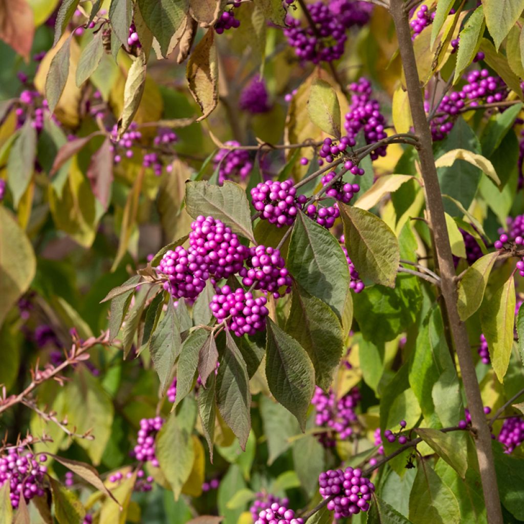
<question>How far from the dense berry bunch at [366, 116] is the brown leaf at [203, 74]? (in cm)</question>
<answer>15.6 centimetres</answer>
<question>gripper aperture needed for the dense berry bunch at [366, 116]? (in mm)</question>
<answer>22 millimetres</answer>
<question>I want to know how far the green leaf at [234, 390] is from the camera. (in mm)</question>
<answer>517 millimetres</answer>
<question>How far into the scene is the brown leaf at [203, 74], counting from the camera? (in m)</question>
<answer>0.575 metres</answer>
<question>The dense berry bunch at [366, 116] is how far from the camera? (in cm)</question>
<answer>70.3 centimetres</answer>
